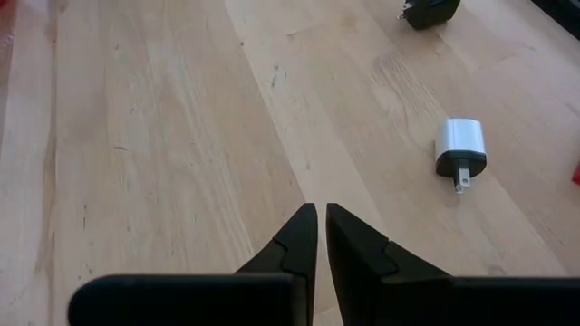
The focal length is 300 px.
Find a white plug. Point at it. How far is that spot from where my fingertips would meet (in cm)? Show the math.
Where the fingertips would meet: pixel (320, 215), depth ≈ 10.9 cm
White plug: pixel (461, 144), depth ≈ 20.2 cm
Forward = object depth - fingertip depth = 20.2 - 10.9 = 9.3 cm
Right of the fingertips ≈ 10.7 cm
Down from the fingertips ≈ -3.3 cm
Straight-line distance = √(forward² + right² + down²) = √(9.3² + 10.7² + (-3.3)²) = 14.6 cm
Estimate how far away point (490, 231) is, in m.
0.20
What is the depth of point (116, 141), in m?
0.26
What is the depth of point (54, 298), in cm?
19.9
